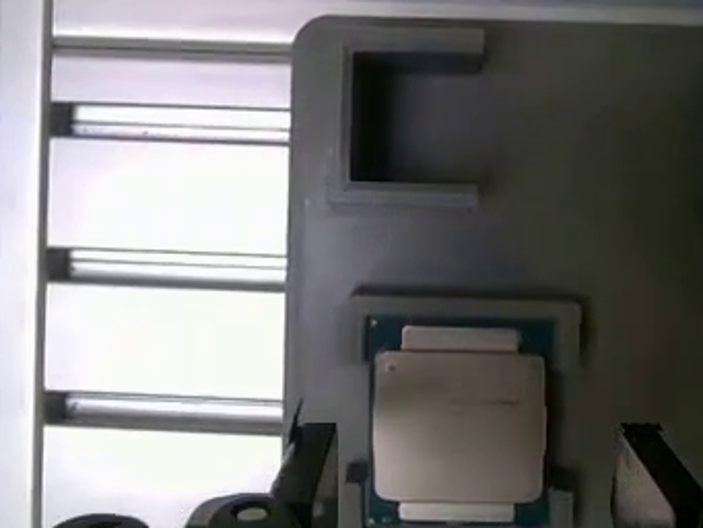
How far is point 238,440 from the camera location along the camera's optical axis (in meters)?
0.23

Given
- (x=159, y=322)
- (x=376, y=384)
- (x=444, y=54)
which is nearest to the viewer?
(x=444, y=54)

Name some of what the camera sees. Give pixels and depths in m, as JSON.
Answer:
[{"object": "cpu", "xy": [456, 419], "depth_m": 0.202}]

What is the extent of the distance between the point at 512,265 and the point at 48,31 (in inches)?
5.50

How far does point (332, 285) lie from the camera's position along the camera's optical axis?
214 mm

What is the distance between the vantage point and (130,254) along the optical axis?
0.23m

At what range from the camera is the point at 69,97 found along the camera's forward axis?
224 mm

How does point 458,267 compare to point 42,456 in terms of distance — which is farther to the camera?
point 42,456

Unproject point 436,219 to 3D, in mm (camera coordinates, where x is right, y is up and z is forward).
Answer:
(22, 12, 211)

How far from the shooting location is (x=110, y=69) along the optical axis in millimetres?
222

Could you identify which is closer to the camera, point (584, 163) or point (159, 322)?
point (584, 163)

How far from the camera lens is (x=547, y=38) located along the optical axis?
8.04 inches

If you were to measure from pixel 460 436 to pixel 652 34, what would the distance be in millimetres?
113

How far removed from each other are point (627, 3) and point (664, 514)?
5.54 inches

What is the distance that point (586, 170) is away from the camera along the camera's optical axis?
20.6cm

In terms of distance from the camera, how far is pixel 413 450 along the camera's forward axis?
0.20 m

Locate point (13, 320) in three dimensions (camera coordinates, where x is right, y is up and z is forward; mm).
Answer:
(-92, -15, 232)

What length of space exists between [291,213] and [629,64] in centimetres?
9.6
